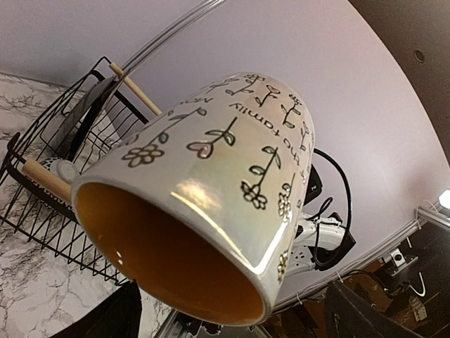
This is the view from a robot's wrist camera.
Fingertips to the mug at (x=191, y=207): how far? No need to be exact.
6 centimetres.

